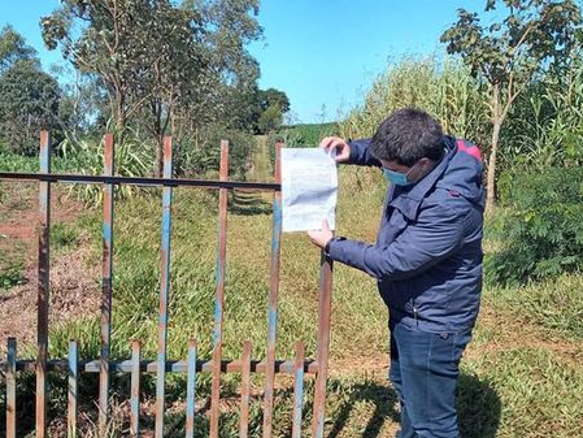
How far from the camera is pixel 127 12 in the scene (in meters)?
10.9

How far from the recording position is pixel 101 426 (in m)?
2.79

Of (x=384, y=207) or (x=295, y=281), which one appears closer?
(x=384, y=207)

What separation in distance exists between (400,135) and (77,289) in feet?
11.8

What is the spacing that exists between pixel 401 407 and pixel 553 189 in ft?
11.0

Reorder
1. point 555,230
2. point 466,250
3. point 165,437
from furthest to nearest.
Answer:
point 555,230, point 165,437, point 466,250

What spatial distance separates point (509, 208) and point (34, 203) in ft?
21.2

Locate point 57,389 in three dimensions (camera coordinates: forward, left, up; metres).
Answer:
(3.23, 1.20, -0.87)

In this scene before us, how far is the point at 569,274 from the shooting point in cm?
562

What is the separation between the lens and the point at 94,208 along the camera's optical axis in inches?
356

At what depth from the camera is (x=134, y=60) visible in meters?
11.6

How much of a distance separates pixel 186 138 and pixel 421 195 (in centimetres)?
1505

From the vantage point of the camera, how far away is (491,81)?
10.2m

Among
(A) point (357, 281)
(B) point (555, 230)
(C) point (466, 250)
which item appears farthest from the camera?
(A) point (357, 281)

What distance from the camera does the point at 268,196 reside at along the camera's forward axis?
54.8 ft

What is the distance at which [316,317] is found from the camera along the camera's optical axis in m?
5.42

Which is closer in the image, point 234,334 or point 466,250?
point 466,250

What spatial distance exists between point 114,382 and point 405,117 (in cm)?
211

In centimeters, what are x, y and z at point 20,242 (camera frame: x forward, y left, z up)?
(670, 288, -25)

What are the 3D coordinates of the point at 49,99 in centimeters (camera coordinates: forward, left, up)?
(4145, 1588, 785)

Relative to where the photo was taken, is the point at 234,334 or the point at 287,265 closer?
the point at 234,334

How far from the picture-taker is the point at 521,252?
19.4 ft

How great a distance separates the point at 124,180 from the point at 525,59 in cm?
878
